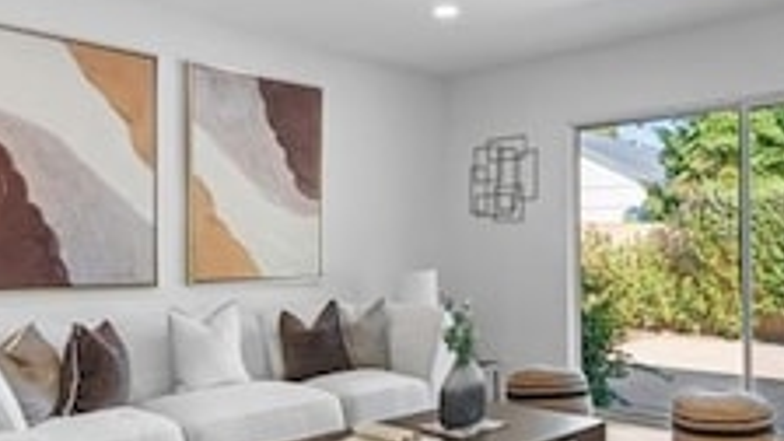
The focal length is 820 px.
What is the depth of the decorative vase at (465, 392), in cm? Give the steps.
Edge pixels: (462, 361), (462, 431)
Actual size ≈ 25.4 cm
Apparent size = 431 − 361 = 70 px
Distance = focal length × actual size ÷ apparent size = 820 × 25.4 ÷ 70 = 297.5 cm
